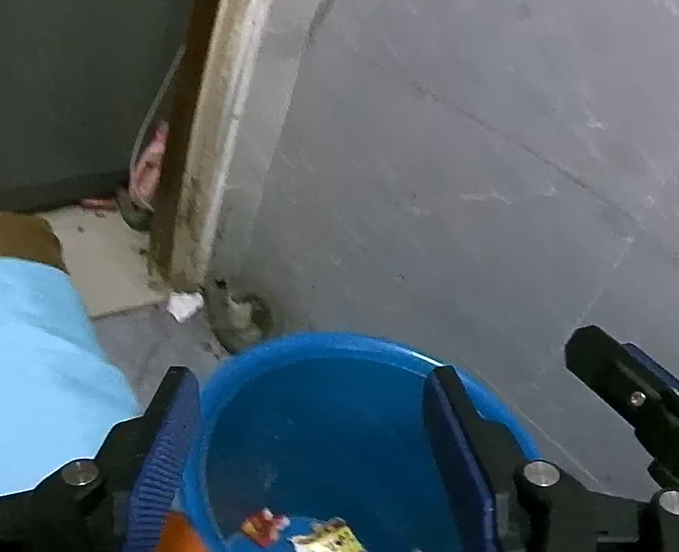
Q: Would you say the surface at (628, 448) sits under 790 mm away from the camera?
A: Yes
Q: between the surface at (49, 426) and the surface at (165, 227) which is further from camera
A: surface at (165, 227)
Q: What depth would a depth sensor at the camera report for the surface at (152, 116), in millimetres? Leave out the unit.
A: 1035
